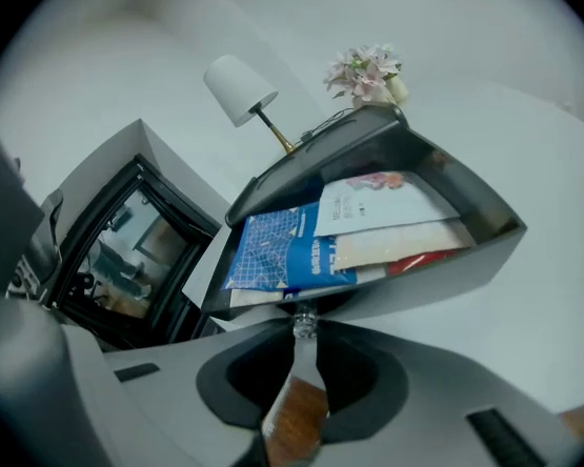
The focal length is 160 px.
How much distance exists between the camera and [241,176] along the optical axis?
77.1 centimetres

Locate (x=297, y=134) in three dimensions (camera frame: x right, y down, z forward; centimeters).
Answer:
(2.6, -62.8, 91.6)

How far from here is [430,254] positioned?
73 millimetres

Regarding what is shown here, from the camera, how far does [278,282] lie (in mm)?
122

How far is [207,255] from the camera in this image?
52.6cm

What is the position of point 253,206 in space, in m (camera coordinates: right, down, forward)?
(-0.048, -0.033, 0.193)

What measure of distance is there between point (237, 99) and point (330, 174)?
1.214ft

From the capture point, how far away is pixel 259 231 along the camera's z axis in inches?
6.66

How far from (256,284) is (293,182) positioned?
10.4cm

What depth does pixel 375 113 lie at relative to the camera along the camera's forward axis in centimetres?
14.2

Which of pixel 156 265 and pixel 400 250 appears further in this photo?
pixel 156 265

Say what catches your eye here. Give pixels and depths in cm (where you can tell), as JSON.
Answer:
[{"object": "small clear knob", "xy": [303, 321]}, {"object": "open black drawer", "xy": [441, 276]}, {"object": "small packets", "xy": [324, 232], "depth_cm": 10.9}]

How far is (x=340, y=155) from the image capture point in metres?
0.130

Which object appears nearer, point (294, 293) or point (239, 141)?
point (294, 293)

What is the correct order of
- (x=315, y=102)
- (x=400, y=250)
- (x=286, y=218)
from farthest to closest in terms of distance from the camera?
(x=315, y=102), (x=286, y=218), (x=400, y=250)

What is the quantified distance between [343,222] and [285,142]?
43.0 centimetres

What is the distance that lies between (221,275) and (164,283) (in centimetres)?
144.5

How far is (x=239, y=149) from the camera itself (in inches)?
30.75
